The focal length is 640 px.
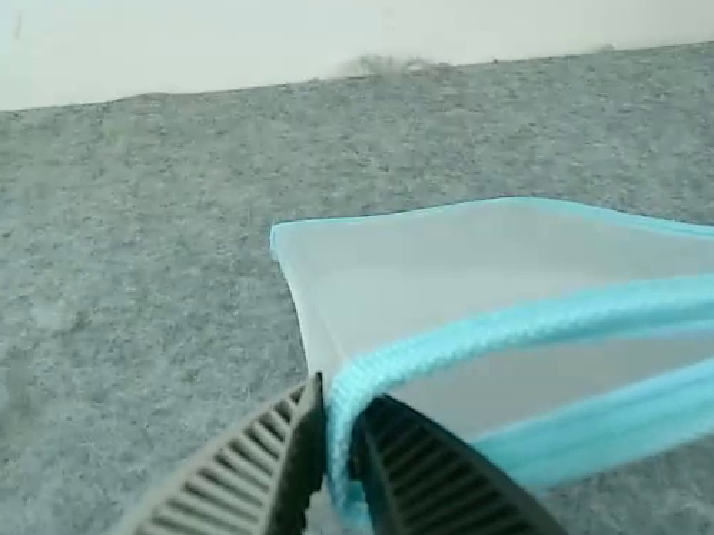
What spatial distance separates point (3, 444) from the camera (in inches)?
10.30

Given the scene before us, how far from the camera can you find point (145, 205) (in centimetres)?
36.4

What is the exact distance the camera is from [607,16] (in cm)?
42.9

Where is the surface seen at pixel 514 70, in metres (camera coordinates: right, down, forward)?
(0.106, -0.132, 0.432)

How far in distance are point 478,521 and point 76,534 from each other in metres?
0.194

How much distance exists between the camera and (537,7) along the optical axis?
0.423m

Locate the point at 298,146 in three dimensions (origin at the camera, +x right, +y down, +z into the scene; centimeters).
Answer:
(-3.5, -7.2, 39.1)

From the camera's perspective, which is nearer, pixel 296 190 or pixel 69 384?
pixel 69 384

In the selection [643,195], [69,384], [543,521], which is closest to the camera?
[543,521]

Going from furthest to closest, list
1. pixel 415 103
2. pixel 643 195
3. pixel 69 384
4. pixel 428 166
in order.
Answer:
pixel 415 103, pixel 428 166, pixel 643 195, pixel 69 384

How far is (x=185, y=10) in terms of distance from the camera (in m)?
0.414

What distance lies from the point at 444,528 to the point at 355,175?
0.293 meters

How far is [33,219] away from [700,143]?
0.371 m

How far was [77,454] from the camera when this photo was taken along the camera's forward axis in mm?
255

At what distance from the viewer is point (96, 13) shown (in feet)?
1.354

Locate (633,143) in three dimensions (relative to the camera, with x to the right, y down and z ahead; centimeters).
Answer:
(15.8, -7.1, 36.3)

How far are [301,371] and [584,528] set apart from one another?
0.125m

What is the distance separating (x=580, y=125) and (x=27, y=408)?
0.322 metres

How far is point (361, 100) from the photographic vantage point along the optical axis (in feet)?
1.383

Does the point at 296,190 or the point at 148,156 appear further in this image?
the point at 148,156

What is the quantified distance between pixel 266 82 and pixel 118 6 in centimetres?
9.8

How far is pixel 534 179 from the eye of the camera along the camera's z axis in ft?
1.144

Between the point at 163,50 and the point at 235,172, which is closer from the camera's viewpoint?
the point at 235,172
